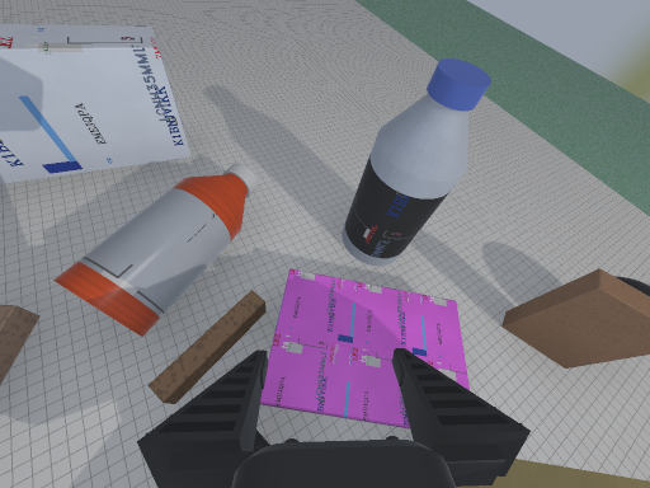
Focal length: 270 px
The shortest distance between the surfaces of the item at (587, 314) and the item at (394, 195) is 11.1 centimeters.
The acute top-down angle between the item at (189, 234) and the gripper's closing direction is 62 degrees.
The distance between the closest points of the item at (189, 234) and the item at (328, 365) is 5.6 centimeters.
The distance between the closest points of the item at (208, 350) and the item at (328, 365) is 1.2 centimeters.
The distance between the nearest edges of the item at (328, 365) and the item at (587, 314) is 6.0 centimeters.
